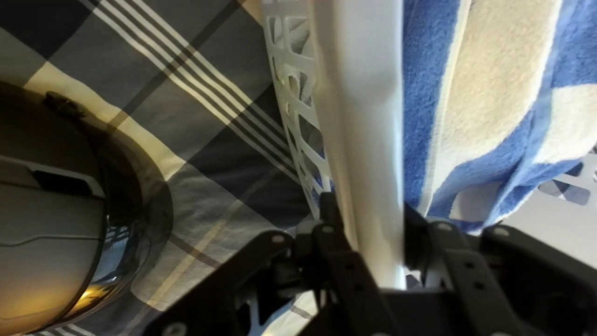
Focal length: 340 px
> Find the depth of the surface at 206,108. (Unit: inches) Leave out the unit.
14
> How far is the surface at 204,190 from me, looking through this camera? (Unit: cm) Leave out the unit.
37
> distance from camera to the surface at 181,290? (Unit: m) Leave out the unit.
0.39
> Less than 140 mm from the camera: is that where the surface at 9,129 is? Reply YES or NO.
NO.
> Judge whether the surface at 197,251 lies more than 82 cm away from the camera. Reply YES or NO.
NO.
